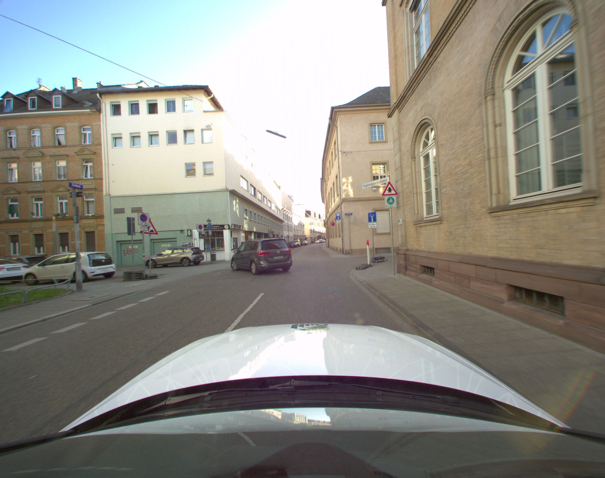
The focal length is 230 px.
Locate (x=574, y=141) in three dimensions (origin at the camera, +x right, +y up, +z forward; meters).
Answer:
(3.26, 1.16, 2.75)

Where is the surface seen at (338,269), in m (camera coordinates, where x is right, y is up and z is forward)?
(1.53, -1.51, 10.87)

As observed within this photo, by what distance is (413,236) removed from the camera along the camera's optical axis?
731 centimetres

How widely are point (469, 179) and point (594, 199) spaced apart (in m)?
2.15

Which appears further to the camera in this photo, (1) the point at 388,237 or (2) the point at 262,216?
(2) the point at 262,216

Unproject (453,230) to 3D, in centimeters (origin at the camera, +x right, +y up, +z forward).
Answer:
(340, 17, 526)

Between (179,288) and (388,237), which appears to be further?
(388,237)

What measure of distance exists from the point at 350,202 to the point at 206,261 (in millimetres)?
13048

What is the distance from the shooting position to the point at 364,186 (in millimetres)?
8992

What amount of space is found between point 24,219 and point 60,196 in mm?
3774

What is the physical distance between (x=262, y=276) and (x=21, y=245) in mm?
27403

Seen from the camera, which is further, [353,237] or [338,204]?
[338,204]

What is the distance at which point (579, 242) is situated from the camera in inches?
109

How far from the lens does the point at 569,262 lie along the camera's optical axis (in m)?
2.90

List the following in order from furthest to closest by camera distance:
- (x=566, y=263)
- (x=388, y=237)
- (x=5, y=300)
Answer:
(x=388, y=237), (x=5, y=300), (x=566, y=263)

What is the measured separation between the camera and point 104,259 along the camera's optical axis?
11909 millimetres

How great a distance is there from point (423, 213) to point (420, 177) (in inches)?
43.2

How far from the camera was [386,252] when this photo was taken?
19558mm

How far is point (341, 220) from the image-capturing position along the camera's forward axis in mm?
21720

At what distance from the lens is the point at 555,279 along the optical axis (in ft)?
9.76

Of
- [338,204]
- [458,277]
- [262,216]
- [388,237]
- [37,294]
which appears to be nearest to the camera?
[458,277]

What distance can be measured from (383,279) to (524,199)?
4.41 meters

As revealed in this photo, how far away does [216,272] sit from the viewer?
12081mm
